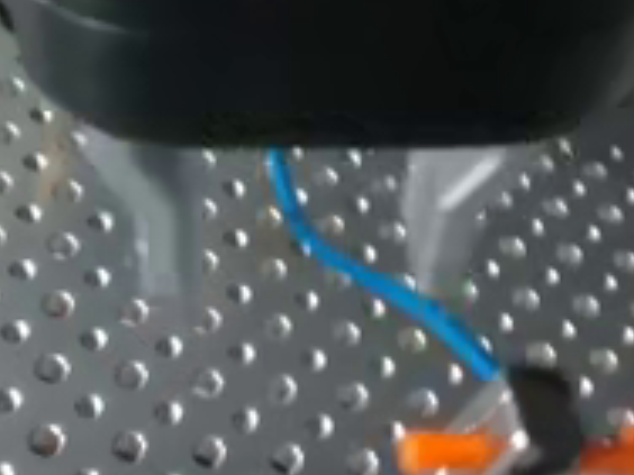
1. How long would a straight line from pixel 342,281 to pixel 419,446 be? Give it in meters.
0.219
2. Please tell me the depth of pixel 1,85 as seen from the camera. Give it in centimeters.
31.0
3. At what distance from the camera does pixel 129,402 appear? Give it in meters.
0.254
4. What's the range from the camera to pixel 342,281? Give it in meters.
0.299
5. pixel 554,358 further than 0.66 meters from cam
Nope.
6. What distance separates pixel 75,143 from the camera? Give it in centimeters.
30.3
